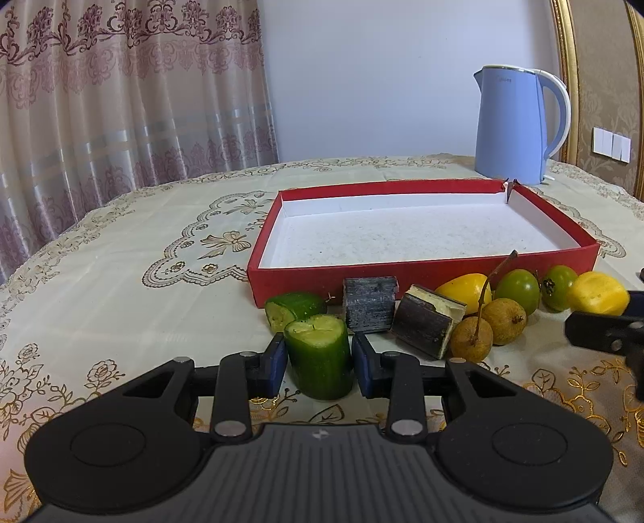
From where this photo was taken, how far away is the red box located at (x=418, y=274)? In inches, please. approx. 7.7 in
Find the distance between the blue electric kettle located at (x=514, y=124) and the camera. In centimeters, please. approx. 42.2 cm
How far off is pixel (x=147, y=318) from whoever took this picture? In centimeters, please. approx. 21.7 cm
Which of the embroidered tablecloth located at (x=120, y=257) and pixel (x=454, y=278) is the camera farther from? the embroidered tablecloth located at (x=120, y=257)
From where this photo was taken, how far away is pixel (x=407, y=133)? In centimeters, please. approx. 112.0 cm
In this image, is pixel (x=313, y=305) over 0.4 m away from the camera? nope
